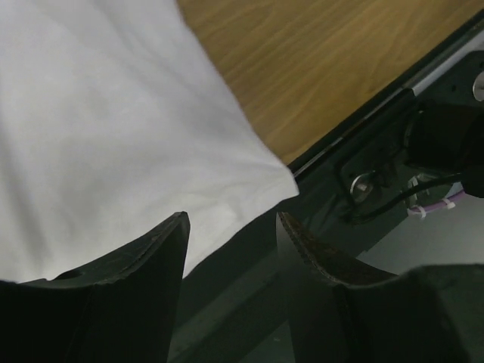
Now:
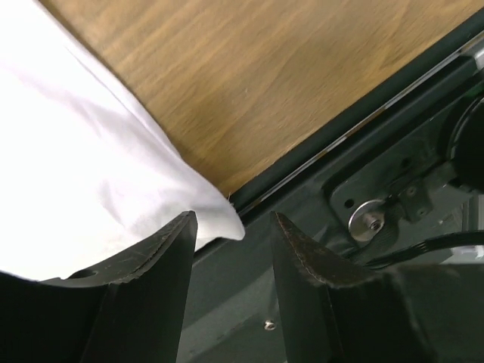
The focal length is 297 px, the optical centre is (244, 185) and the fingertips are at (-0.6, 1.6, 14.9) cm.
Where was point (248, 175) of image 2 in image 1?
[288, 158]
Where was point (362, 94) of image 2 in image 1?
[353, 111]
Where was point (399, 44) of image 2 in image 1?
[375, 80]
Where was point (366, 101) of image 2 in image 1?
[355, 115]
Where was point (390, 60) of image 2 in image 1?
[371, 89]
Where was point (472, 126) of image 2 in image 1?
[417, 127]
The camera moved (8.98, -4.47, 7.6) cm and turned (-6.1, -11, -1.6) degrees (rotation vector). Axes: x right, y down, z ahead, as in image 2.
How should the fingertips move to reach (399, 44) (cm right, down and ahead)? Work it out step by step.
Match in image 1: (375, 80)
Lens distortion: small
With the camera's turn undone = (375, 80) rotated by (6.1, 11, 1.6) degrees = (463, 33)
Parallax in x = 463 - 399 = 64 px
Pixels from centre = 463 - 244 = 219 px
Depth = (focal length * move right - pixels from centre * move ahead) / parallax = (297 * 8.98 - 219 * 7.6) / 64 = (2667.06 - 1664.4) / 64 = 1002.66 / 64 = 15.7 cm
Right of the camera ~ 8.3 cm
Down from the camera ~ -7.6 cm
From the fingertips = (right, down, depth) - fingertips = (8.3, -7.6, 15.7) - (-0.6, 1.6, 14.9) = (8.9, -9.2, 0.8) cm
Would the fingertips close on that exact spot? no
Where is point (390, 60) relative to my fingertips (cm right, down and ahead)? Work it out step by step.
Match in image 1: (371, 89)
Lens distortion: small
With the camera's turn undone = (371, 89) rotated by (6.1, 11, 1.6) degrees = (457, 44)
Parallax in x = 457 - 390 = 67 px
Pixels from centre = 457 - 244 = 213 px
Depth = (focal length * move right - pixels from centre * move ahead) / parallax = (297 * 8.98 - 213 * 7.6) / 67 = (2667.06 - 1618.8) / 67 = 1048.26 / 67 = 15.6 cm
Right of the camera = (x - centre x) * depth / focal length = (390 - 244) * 15.6 / 297 = 7.7 cm
Down from the camera = (y - centre y) * depth / focal length = (60 - 185) * 15.6 / 297 = -6.6 cm
From the fingertips = (right, down, depth) - fingertips = (7.7, -6.6, 15.6) - (-0.6, 1.6, 14.9) = (8.3, -8.2, 0.7) cm
Would the fingertips close on that exact spot? no
